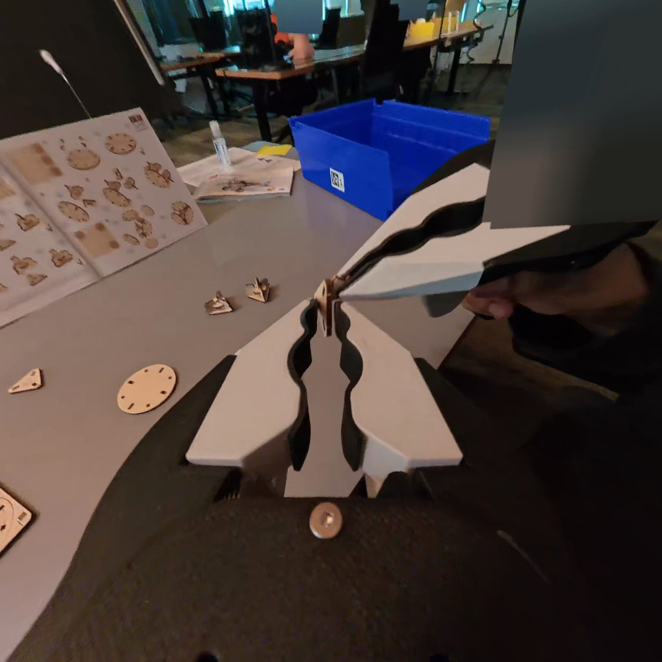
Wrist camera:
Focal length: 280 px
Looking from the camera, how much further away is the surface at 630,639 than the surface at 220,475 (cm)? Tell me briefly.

Approximately 6.5 centimeters.

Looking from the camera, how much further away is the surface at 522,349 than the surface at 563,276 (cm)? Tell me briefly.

Approximately 13.8 centimeters.

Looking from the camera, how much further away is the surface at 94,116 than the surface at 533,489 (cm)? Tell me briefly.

Approximately 31.6 centimeters.

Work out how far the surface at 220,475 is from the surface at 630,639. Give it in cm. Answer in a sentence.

It comes to 20.4 centimeters.

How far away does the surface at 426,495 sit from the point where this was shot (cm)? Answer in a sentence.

I'd say 6.0 centimeters.

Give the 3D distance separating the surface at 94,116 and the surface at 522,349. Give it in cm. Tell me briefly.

Roughly 61.6 centimeters.

